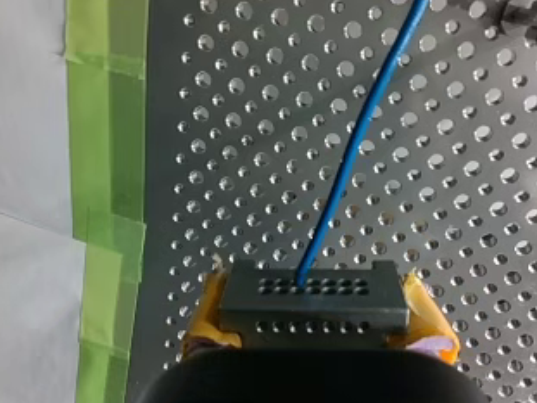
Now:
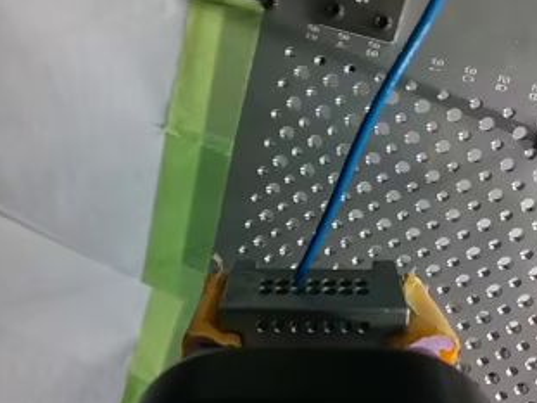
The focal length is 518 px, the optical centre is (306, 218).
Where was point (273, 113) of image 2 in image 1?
[186, 19]
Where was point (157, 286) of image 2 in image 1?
[92, 241]
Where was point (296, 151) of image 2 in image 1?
[219, 64]
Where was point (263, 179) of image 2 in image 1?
[187, 103]
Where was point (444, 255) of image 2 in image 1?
[405, 168]
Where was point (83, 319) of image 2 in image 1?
[20, 285]
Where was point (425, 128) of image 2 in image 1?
[367, 16]
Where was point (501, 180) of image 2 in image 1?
[460, 70]
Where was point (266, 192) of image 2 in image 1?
[194, 119]
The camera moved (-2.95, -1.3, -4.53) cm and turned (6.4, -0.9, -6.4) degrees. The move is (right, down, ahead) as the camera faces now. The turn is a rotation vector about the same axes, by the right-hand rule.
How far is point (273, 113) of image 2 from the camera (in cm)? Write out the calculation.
Match in image 1: (186, 19)
Lens distortion: small
With the camera's turn undone = (186, 19) rotated by (-6.4, 0.9, 6.4) degrees = (218, 72)
Parallax in x = 218 - 273 = -55 px
Pixels from centre = 218 - 306 = -88 px
Depth = (focal length × move right - pixels from centre × move ahead) / parallax = (518 × (-2.95) - (-88) × (-4.53)) / (-55) = (-1528.1 - 398.64) / (-55) = -1926.74 / (-55) = 35.0 cm
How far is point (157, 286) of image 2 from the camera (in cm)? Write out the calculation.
Match in image 1: (92, 241)
Lens distortion: small
With the camera's turn undone = (92, 241) rotated by (-6.4, 0.9, 6.4) degrees = (95, 275)
Parallax in x = 95 - 157 = -62 px
Pixels from centre = 95 - 306 = -211 px
Depth = (focal length × move right - pixels from centre × move ahead) / parallax = (518 × (-2.95) - (-211) × (-4.53)) / (-62) = (-1528.1 - 955.83) / (-62) = -2483.93 / (-62) = 40.1 cm
